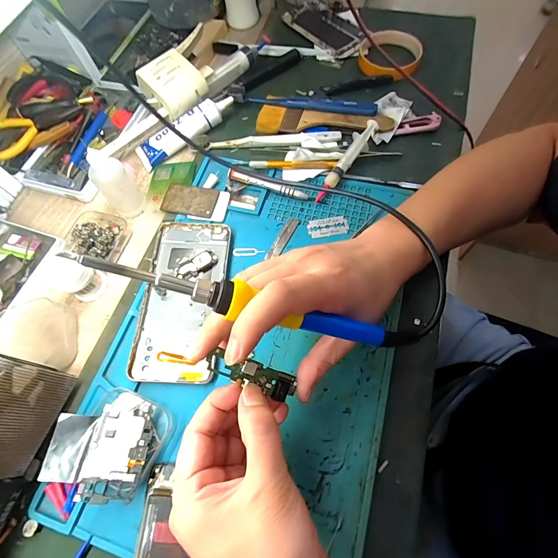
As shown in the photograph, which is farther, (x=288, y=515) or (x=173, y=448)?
(x=173, y=448)

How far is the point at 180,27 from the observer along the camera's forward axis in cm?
47.9

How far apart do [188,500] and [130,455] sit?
0.330 feet

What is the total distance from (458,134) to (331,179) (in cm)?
16.3

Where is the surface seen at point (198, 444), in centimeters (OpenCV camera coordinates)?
(-4.8, 9.9, 19.0)

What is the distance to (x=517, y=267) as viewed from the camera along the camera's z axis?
1063mm

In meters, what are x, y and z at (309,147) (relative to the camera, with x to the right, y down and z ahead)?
(0.036, -0.153, 0.371)

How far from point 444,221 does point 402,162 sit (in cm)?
12.3

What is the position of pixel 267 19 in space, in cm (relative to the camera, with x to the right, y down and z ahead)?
(-1.7, -40.8, 50.2)

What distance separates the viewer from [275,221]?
344 millimetres

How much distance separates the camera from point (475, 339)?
52.0 centimetres

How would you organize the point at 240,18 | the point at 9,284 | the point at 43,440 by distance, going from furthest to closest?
the point at 240,18, the point at 9,284, the point at 43,440

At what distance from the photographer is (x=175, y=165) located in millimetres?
384

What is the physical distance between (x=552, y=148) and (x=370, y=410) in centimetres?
28.6

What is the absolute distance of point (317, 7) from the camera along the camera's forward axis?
497mm

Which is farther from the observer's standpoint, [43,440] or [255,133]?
[255,133]

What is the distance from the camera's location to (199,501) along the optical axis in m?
0.170

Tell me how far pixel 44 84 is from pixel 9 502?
19.14 inches

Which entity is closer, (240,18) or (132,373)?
(132,373)

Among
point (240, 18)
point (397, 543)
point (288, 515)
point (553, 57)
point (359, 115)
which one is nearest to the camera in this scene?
point (288, 515)

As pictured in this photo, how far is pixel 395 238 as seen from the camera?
24.8 cm

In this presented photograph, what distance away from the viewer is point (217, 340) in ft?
0.639

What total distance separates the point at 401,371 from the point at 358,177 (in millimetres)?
212
